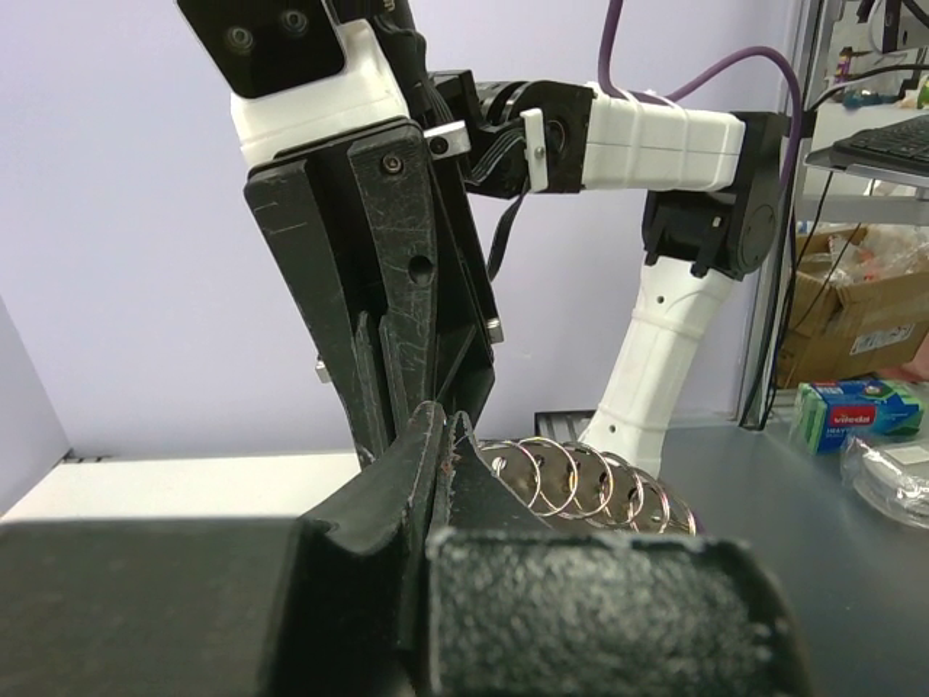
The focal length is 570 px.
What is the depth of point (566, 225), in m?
0.73
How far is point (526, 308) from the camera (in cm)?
78.4
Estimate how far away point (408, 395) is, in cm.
18.0
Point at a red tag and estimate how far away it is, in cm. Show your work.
Pixel: (857, 414)
Edge pixels: (829, 416), (876, 416)
Apparent size = 876 - 829 = 47 px
Actual size: about 5.5 cm
Distance from the camera = focal length * actual size / apparent size = 570 * 5.5 / 47 = 66.7 cm
